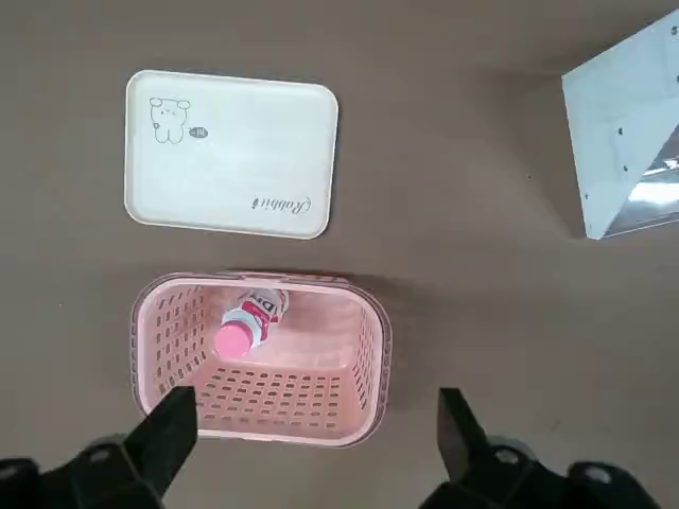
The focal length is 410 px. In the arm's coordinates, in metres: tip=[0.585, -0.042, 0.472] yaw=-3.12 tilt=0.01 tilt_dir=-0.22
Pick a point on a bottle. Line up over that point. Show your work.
Bottle: at (260, 308)
Going straight down, the gripper lands at: (345, 255)
Offset right in the picture ≈ -0.101 m
Offset up in the picture ≈ -0.049 m
Picture right, in the arm's axes = (cos(yaw), sin(yaw)) = (cos(-3.12), sin(-3.12)) = (-1.000, -0.022)
Picture up, in the arm's axes = (-sin(yaw), cos(yaw)) = (0.022, -1.000)
Move = offset right · picture right + offset up · picture up = -0.101 · (-1.000, -0.022) + (-0.049) · (0.022, -1.000) = (0.100, 0.051) m
Goal = tip + move = (0.585, -0.042) + (0.100, 0.051) = (0.685, 0.009) m
Length of the move = √(0.100² + 0.051²) = 0.112 m
Lined up before moving (within 0.02 m)? 0.112 ≥ 0.02, so no
